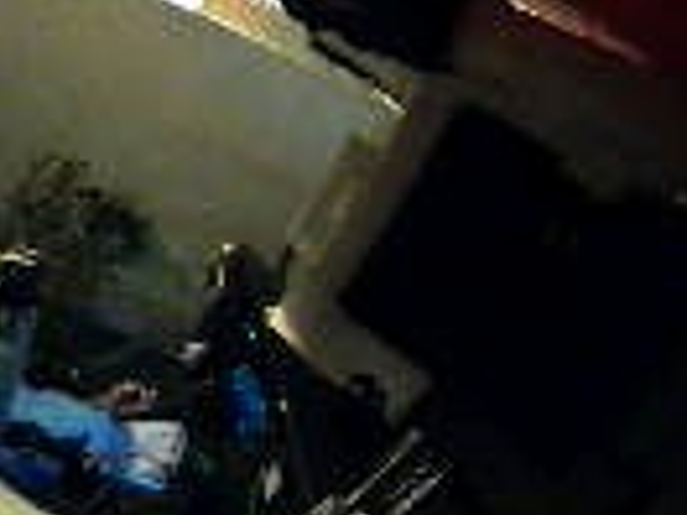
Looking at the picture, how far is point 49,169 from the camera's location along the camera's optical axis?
5.043 ft

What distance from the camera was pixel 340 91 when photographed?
1762 millimetres

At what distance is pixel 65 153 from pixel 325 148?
1.32 meters

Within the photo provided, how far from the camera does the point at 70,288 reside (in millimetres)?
1912

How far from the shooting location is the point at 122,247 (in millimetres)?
1913

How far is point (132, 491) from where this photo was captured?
0.68 meters

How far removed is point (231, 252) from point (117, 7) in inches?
47.91

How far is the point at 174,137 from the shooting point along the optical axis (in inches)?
65.80

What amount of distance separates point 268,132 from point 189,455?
4.666 feet

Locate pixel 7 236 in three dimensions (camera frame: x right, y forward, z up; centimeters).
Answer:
(-169.9, 155.0, 5.0)

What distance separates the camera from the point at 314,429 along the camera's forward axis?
61.7 centimetres

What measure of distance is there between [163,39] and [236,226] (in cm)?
101.4

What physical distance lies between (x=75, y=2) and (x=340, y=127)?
1.38 metres

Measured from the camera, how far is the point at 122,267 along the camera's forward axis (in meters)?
1.98

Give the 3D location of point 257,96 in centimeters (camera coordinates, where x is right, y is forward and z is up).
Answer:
(-37.2, 167.0, 73.6)

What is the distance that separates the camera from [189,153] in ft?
5.70

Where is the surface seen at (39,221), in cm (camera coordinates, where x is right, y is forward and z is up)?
(-155.5, 163.5, 14.5)

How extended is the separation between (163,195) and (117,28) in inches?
33.46
